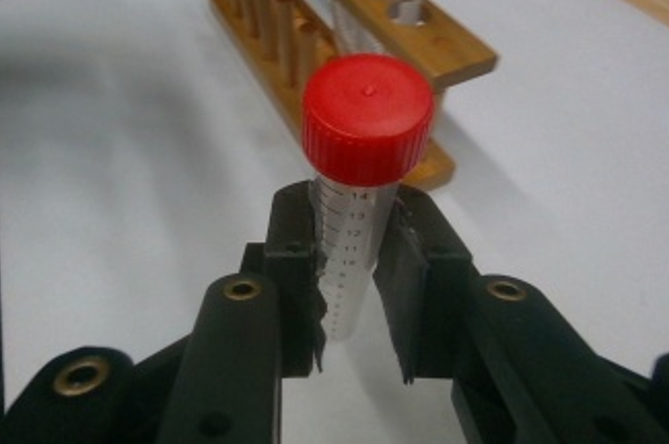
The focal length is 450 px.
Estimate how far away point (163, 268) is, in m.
0.225
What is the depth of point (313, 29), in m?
0.229
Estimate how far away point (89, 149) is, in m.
0.276
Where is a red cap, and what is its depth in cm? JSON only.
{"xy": [367, 109], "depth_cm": 5.6}
